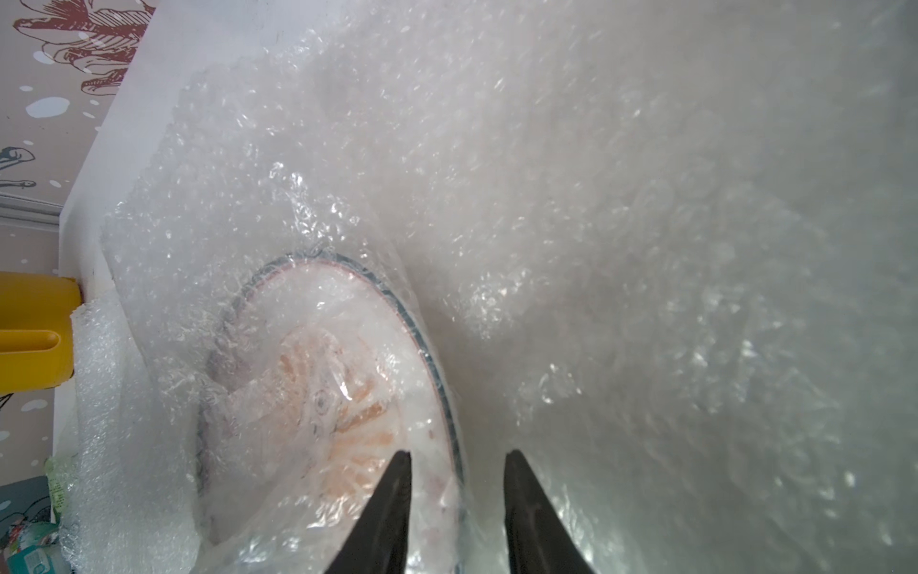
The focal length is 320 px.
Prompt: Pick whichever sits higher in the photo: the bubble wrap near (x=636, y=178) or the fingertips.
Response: The bubble wrap near (x=636, y=178)

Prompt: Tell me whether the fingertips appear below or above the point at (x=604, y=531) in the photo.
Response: Above

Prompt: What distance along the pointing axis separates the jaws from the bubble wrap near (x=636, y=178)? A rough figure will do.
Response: 0.04 meters

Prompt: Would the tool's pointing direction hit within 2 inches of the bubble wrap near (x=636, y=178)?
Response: No

